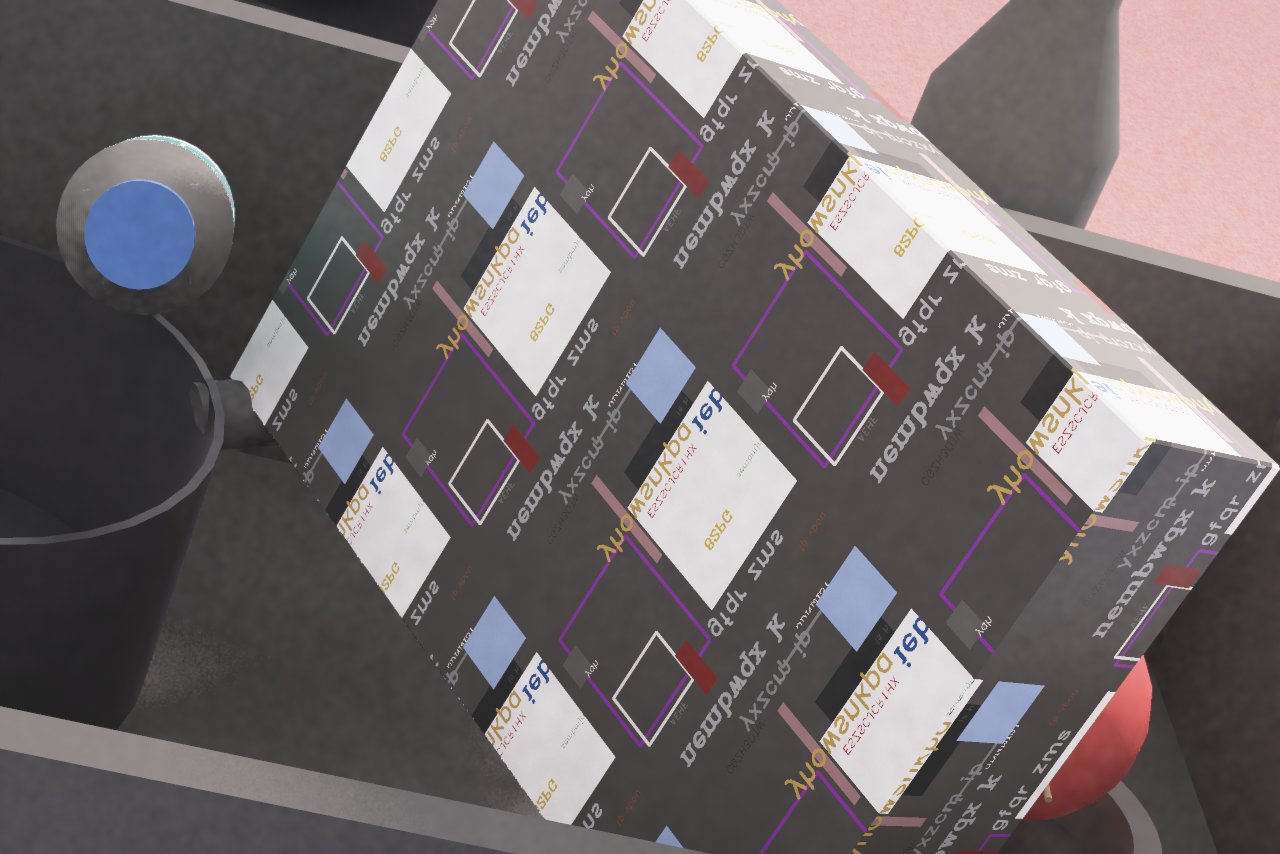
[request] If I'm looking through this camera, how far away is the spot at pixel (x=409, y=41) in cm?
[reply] 222.5 centimetres
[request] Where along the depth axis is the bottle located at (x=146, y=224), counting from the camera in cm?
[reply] 75.4 centimetres
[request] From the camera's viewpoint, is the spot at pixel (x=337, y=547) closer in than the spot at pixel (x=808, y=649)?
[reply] no
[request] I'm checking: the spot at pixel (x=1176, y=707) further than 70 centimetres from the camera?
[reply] yes
